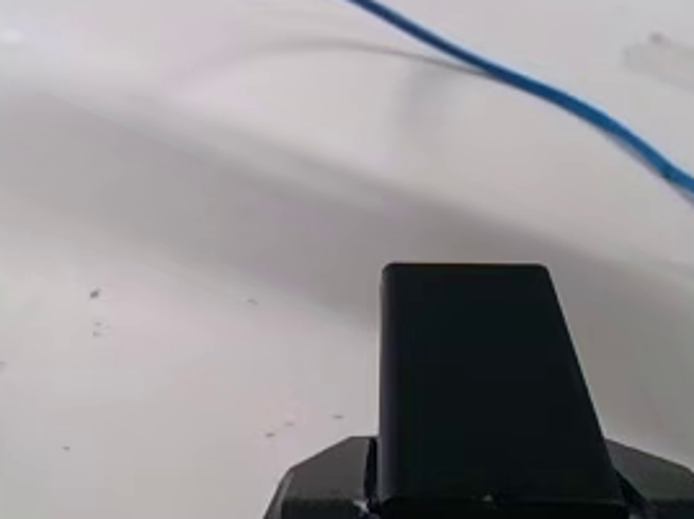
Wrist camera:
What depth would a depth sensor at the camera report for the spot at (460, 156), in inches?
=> 14.3 inches
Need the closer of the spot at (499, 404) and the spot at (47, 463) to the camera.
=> the spot at (499, 404)
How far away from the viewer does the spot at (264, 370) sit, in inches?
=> 10.2 inches
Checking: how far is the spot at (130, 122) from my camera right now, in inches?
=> 13.0 inches
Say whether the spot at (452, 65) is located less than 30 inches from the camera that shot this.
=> yes
